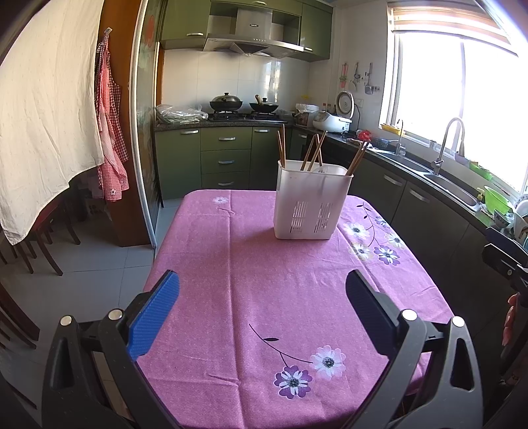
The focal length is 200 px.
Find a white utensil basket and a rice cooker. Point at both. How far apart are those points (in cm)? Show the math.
White utensil basket: pixel (309, 198), depth ≈ 38.1 cm
Rice cooker: pixel (329, 122), depth ≈ 149.2 cm
Offset across the image ≈ 87.2 cm
Depth offset = 149.2 − 38.1 = 111.1 cm
Total distance = √(offset across the image² + depth offset²) = √(87.2² + 111.1²) = 141.2 cm
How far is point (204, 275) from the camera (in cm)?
33.4
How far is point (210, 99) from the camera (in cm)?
188.1
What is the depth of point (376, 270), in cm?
36.4
